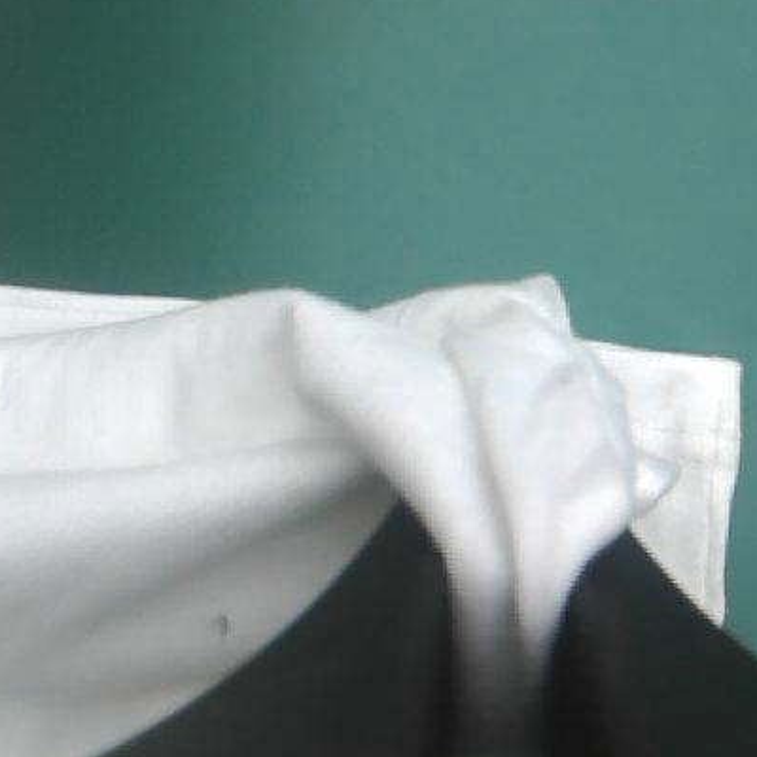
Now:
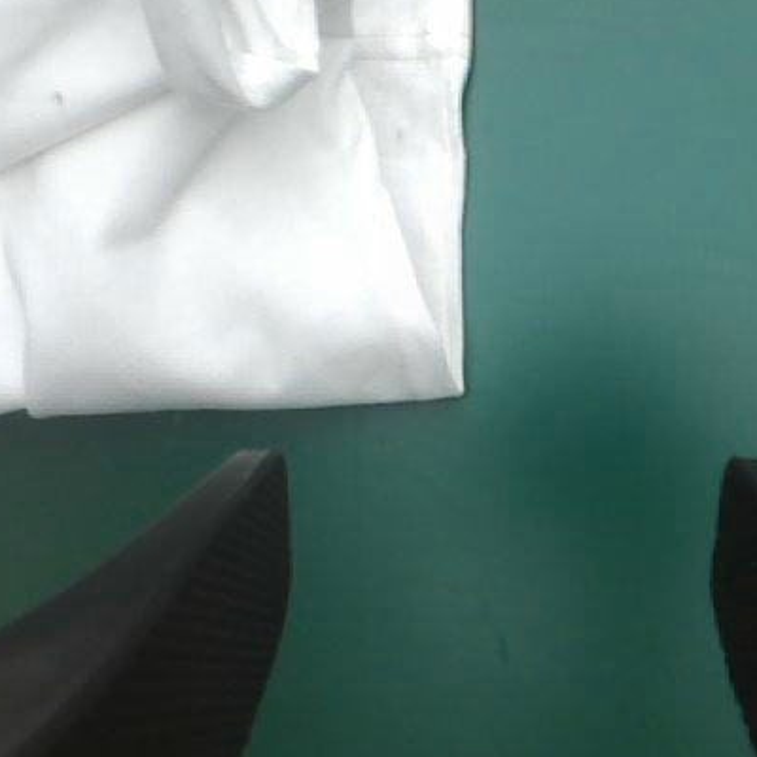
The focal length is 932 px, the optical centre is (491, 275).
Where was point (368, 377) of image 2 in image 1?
out of view
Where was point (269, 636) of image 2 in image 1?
on the gripper
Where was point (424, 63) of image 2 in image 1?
[677, 472]
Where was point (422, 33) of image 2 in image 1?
[676, 429]
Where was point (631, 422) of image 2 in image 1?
out of view
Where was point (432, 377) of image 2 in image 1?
out of view
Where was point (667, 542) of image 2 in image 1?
out of view
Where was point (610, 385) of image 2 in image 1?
out of view
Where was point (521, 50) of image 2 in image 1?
out of view
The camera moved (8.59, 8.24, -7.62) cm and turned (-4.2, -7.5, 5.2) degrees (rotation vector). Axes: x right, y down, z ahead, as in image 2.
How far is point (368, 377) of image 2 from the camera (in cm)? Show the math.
In image 1: out of view, so can't triangulate
Estimated depth ~ 25.9 cm
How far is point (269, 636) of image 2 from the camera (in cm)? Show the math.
In image 1: it moves with the camera, so can't triangulate
Estimated depth ~ 11.5 cm
